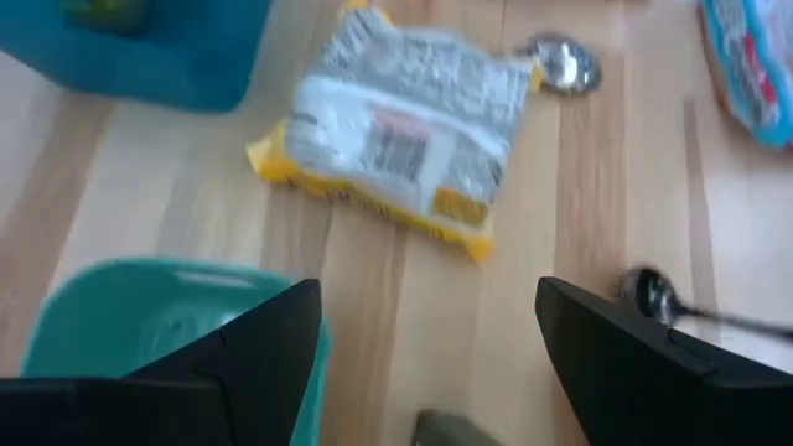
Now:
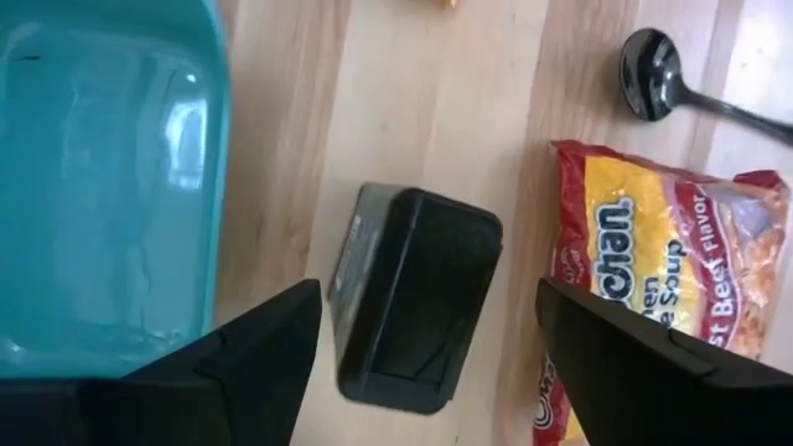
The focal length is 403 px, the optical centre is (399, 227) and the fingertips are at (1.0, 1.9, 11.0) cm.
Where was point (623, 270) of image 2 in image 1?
out of view
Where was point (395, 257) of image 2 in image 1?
out of view
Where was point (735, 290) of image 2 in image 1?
out of view
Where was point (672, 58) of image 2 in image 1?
[663, 286]
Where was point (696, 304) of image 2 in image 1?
out of view
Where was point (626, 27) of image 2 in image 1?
[620, 259]
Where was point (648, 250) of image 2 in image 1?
out of view
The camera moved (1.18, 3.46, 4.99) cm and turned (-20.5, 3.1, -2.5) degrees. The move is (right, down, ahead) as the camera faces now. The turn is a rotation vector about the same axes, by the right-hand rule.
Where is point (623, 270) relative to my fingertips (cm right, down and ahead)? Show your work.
Same point in image 1: out of view, so can't triangulate
Depth by eye ≈ 16.4 cm
Right of the camera = (x - centre x) × depth / focal length = (623 - 399) × 16.4 / 403 = 9.1 cm
Down from the camera = (y - centre y) × depth / focal length = (270 - 227) × 16.4 / 403 = 1.7 cm
From the fingertips = (right, down, depth) - fingertips = (9.1, 1.7, 16.4) - (1.0, 1.9, 11.0) = (8.1, -0.2, 5.4) cm
Would closing now pinch that exact spot? no
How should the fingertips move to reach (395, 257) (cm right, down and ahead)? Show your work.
Same point in image 1: out of view, so can't triangulate
Depth by eye ≈ 10.2 cm
Right of the camera = (x - centre x) × depth / focal length = (395 - 399) × 10.2 / 403 = -0.1 cm
Down from the camera = (y - centre y) × depth / focal length = (257 - 227) × 10.2 / 403 = 0.8 cm
From the fingertips = (right, down, depth) - fingertips = (-0.1, 0.8, 10.2) - (1.0, 1.9, 11.0) = (-1.1, -1.1, -0.8) cm
Would closing now pinch that exact spot? maybe
